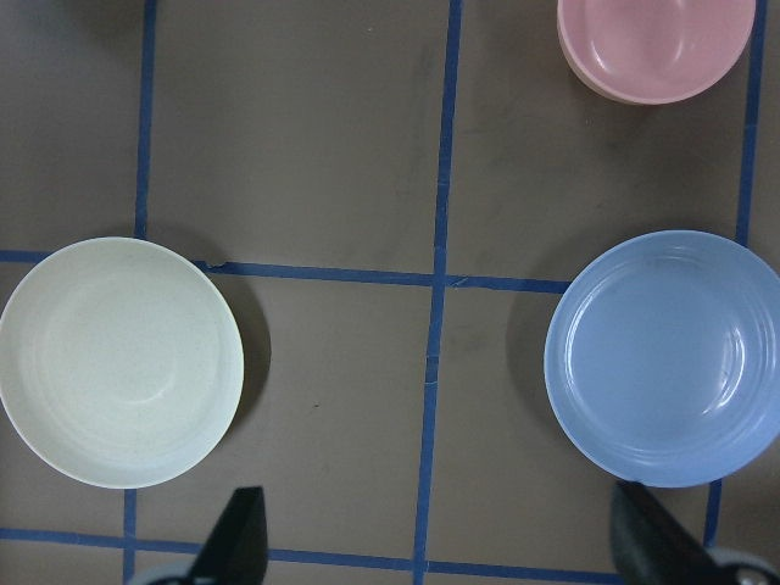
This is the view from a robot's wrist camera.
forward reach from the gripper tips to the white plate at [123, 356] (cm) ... 30.5
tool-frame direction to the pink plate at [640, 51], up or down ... up
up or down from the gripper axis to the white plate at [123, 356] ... down
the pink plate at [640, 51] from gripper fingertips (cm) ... 41.3
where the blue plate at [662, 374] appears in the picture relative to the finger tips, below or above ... above
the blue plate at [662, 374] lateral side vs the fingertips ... right
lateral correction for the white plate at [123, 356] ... left
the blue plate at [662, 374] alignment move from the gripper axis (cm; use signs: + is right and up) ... 20.5, -4.1
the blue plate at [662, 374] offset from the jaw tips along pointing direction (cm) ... 29.5
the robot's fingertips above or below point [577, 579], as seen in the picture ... above
